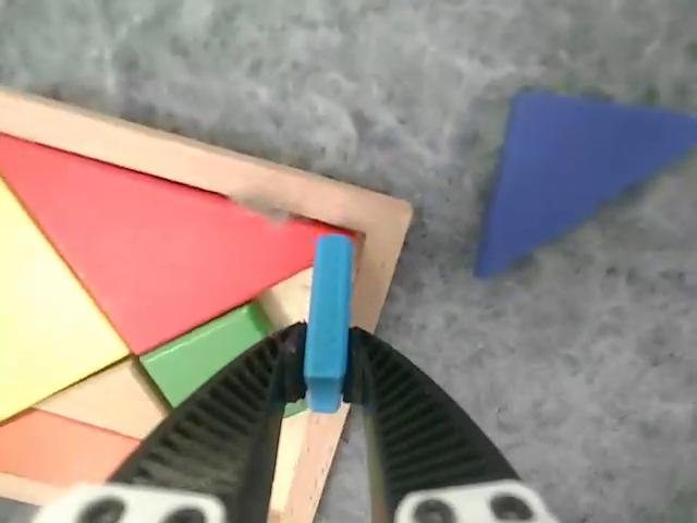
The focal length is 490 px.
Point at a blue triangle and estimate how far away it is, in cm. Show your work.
Position in the image: (574, 153)
Opposite edges: (521, 92), (595, 211)
Apparent size = √((595 − 521)² + (211 − 92)²) = 140 px
Real size ≈ 3.6 cm
Distance = focal length × real size ÷ apparent size = 490 × 3.6 ÷ 140 = 12.6 cm
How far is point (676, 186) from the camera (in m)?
0.13
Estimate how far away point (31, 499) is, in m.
0.16
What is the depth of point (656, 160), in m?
0.12
